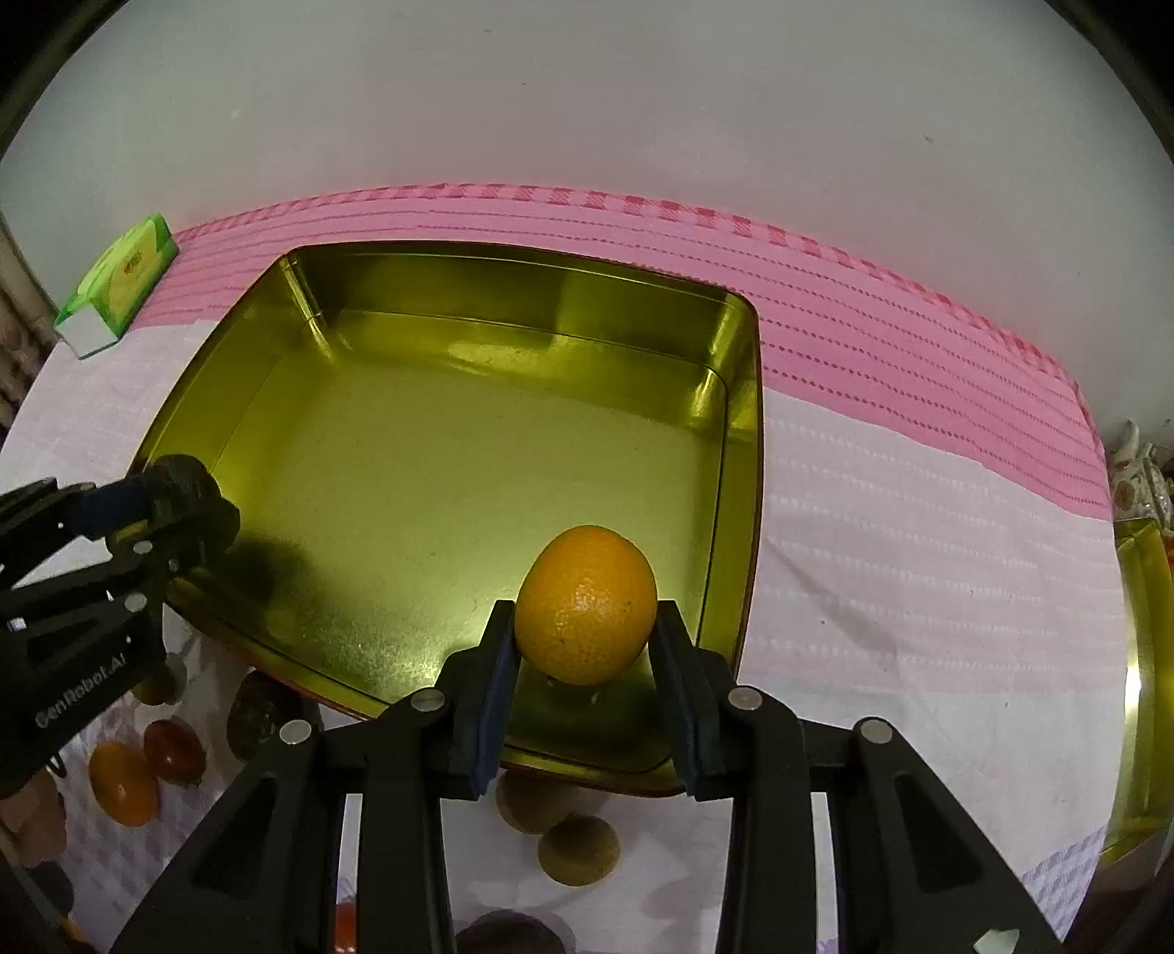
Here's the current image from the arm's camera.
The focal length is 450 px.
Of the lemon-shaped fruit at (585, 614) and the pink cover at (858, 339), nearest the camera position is the lemon-shaped fruit.
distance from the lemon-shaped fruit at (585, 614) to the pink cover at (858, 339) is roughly 23.5 cm
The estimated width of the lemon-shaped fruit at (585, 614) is 3.3 cm.
